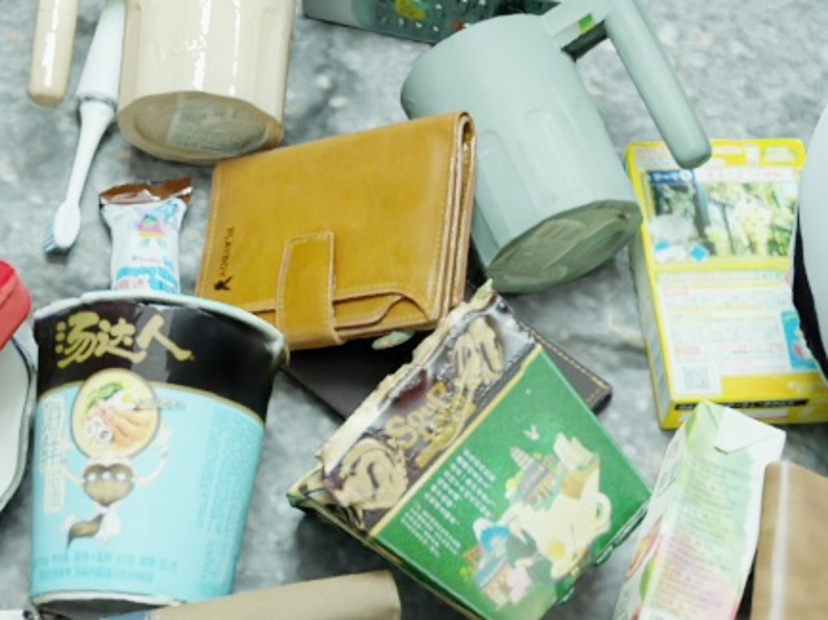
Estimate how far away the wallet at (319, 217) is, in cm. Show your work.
Edge pixels: (204, 231), (469, 231)
Real size ≈ 11.8 cm
Apparent size = 469 − 204 = 265 px
Focal length ≈ 1750 px
Depth = focal length × real size / apparent size = 1750 × 11.8 / 265 = 77.9 cm
